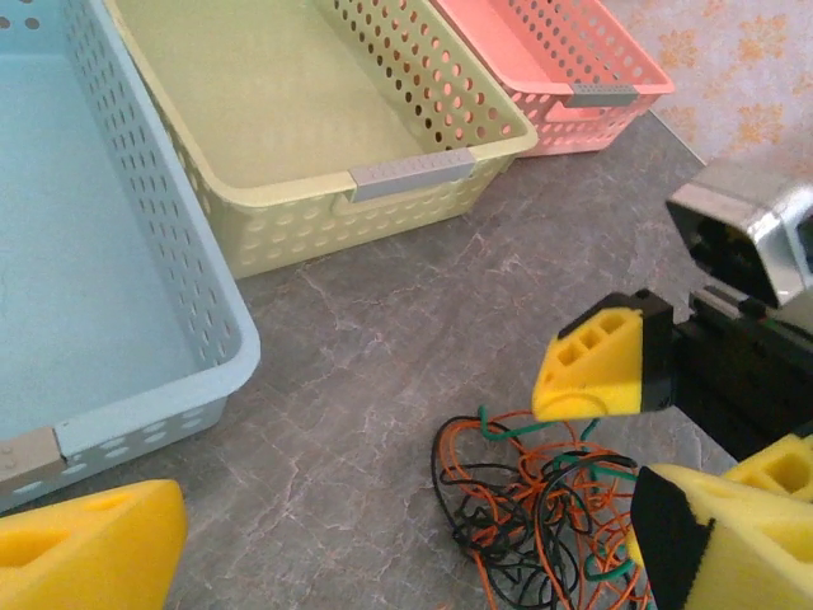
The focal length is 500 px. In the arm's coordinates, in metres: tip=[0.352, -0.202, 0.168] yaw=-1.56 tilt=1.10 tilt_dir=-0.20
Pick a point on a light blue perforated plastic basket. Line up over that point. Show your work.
Light blue perforated plastic basket: pixel (76, 254)
Where the gripper would land: (276, 579)
Error right in the picture ≈ -0.121 m
Error up in the picture ≈ 0.140 m
Picture right, in the arm's axes = (cos(yaw), sin(yaw)) = (cos(-1.56), sin(-1.56)) = (0.011, -1.000)
Picture up, in the arm's axes = (-sin(yaw), cos(yaw)) = (1.000, 0.011)
Move = error right × picture right + error up × picture up = -0.121 × (0.011, -1.000) + 0.140 × (1.000, 0.011) = (0.139, 0.123) m
New position = tip + move = (0.352, -0.202) + (0.139, 0.123) = (0.491, -0.079) m
Distance to move = √(0.139² + 0.123²) = 0.186 m
Already lined up (within 0.02 m)? 0.186 ≥ 0.02, so no
